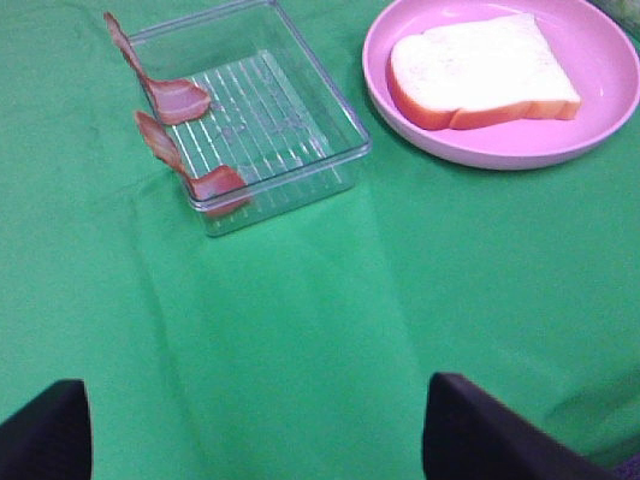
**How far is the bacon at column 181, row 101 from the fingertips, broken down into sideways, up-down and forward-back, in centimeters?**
left by 5.7 / up by 2.1 / forward by 41.8

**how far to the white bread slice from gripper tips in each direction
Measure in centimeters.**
right by 17.2 / up by 4.3 / forward by 38.5

